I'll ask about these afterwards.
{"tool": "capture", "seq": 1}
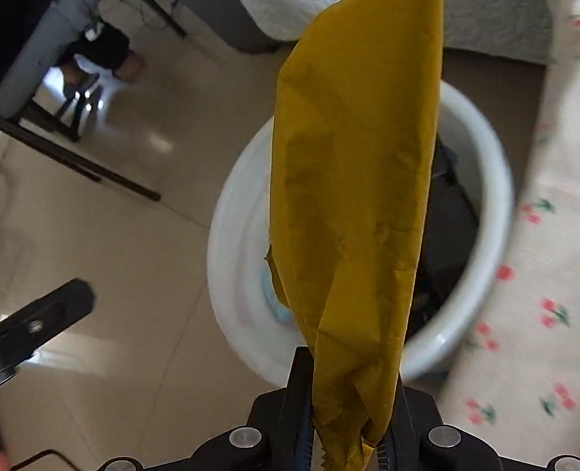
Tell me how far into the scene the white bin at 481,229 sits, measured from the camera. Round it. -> 6 inches.
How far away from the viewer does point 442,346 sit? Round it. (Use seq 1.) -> 6 inches.
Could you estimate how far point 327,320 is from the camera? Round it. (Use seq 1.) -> 3 inches.
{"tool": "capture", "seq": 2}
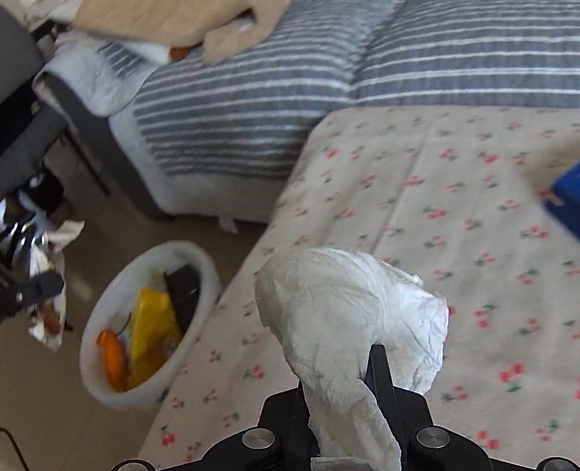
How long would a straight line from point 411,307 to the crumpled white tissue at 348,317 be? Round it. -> 1 inch.
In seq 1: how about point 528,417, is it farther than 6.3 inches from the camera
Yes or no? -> No.
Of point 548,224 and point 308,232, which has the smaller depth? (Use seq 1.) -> Point 308,232.
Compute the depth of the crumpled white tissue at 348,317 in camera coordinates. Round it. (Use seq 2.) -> 4 inches.
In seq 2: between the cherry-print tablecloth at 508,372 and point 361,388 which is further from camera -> The cherry-print tablecloth at 508,372.
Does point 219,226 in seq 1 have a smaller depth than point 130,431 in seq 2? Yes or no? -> Yes.
